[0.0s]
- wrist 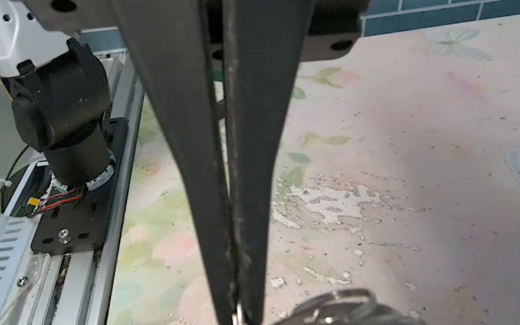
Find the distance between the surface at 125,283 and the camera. 36.0 centimeters
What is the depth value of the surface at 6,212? 42.7 centimeters
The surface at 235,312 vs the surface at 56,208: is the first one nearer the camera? yes
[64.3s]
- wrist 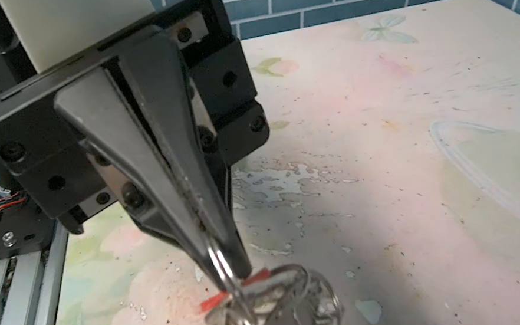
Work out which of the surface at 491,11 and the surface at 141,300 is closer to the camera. the surface at 141,300
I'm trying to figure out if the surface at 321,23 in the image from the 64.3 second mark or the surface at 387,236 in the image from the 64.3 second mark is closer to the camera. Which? the surface at 387,236 in the image from the 64.3 second mark
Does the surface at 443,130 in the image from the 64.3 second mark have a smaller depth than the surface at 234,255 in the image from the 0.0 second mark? no
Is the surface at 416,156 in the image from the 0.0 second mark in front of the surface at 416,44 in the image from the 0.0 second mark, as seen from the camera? yes
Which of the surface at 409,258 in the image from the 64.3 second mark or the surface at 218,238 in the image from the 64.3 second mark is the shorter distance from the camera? the surface at 218,238 in the image from the 64.3 second mark
